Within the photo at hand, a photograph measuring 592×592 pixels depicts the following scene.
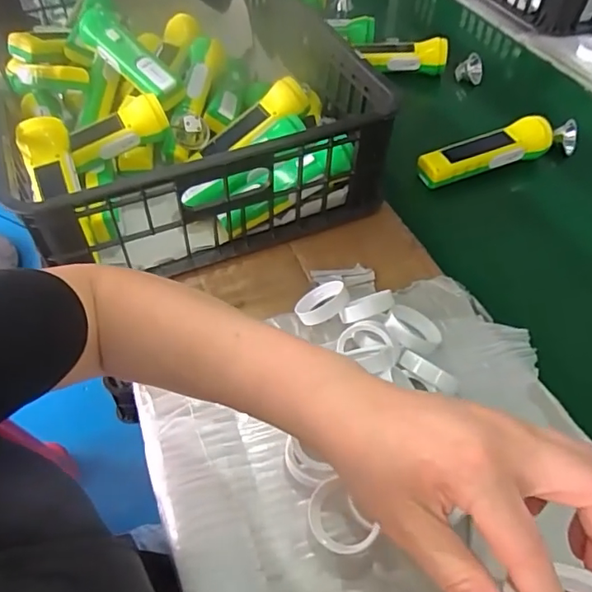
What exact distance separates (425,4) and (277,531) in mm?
1150

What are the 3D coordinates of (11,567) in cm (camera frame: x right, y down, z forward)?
(-12.4, 11.8, 21.6)

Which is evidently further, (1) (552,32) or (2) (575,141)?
(1) (552,32)

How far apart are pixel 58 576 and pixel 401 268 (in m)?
0.445

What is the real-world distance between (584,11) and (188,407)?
89.4 cm

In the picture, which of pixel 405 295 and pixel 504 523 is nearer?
pixel 504 523

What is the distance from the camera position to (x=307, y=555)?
384 mm

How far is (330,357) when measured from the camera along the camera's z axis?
0.292 meters

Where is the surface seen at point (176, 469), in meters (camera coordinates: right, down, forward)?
(-0.100, 0.143, 0.419)

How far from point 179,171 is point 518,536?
37.0 cm

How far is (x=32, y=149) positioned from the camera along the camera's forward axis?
49.7cm

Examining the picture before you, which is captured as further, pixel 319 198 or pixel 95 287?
pixel 319 198

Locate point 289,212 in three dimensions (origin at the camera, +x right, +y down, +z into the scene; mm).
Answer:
(-9, -93, 580)

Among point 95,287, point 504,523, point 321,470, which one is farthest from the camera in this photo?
point 321,470

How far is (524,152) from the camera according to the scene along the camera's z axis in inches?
26.33

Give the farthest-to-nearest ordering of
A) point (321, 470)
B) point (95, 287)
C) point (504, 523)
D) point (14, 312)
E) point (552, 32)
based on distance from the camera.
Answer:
point (552, 32)
point (321, 470)
point (95, 287)
point (14, 312)
point (504, 523)

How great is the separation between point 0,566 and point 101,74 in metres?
0.605

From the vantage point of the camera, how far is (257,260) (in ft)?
1.871

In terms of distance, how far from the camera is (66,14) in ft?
2.804

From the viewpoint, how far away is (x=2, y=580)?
0.209 meters

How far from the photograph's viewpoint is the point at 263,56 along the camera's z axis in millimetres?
778

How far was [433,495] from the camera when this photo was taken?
0.235m

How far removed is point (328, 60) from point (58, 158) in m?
0.325
